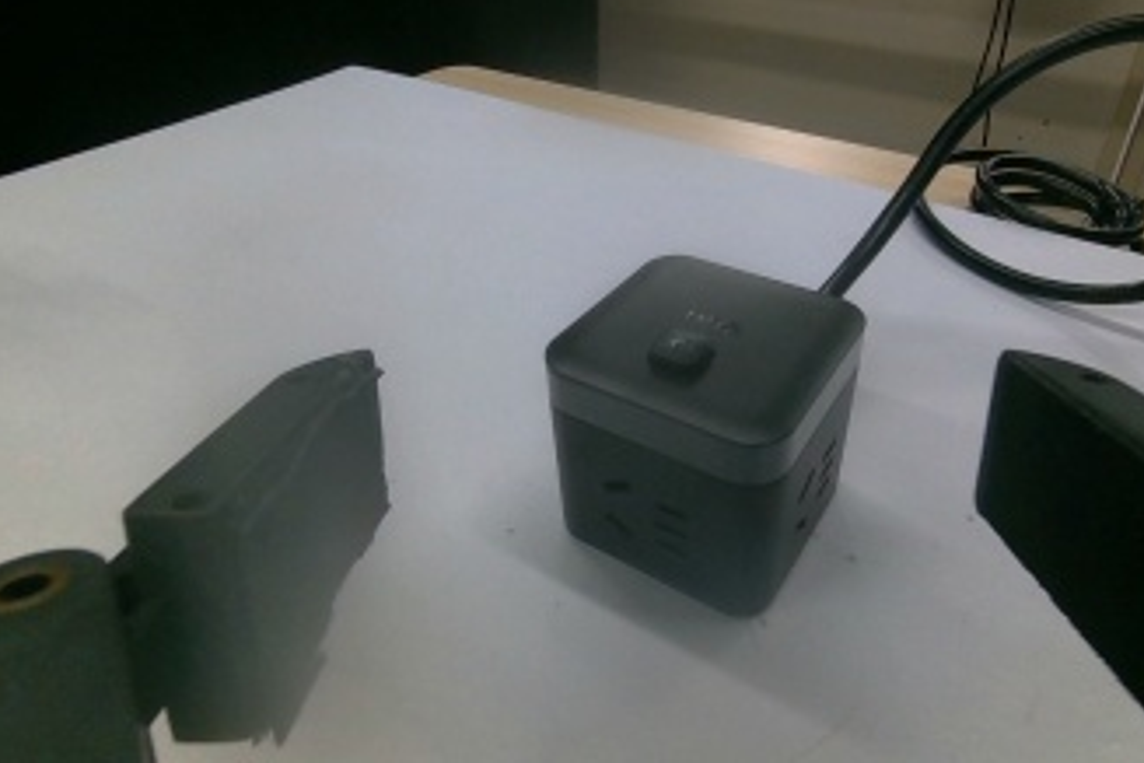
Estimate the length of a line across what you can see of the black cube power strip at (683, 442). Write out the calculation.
Real size ≈ 7.8 cm
Edge pixels: (646, 572), (733, 269)
Size in the image = sqrt((733 - 646)^2 + (572 - 269)^2) = 315 px
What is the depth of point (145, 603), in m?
0.065
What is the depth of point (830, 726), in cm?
15.6
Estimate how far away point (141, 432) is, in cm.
24.3
